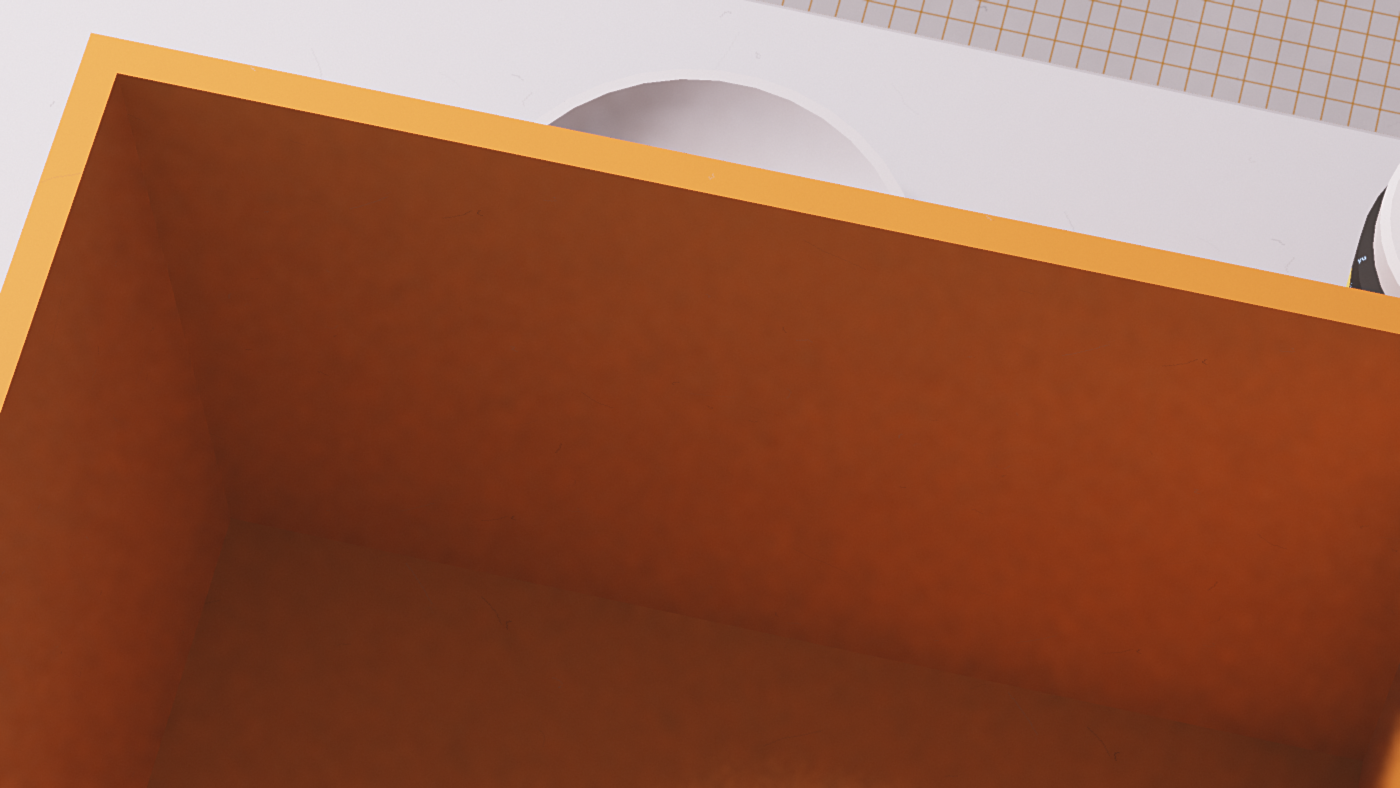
Tell me the distance from the viewpoint to the point at x=1165, y=625.
A) 1.386 meters
B) 0.969 meters
-> B
Tell me the distance from the viewpoint to the point at x=581, y=403.
A) 0.936 meters
B) 0.446 meters
-> A
Tell me the distance from the viewpoint to the point at x=1046, y=764.
A) 1.691 meters
B) 1.012 meters
-> B
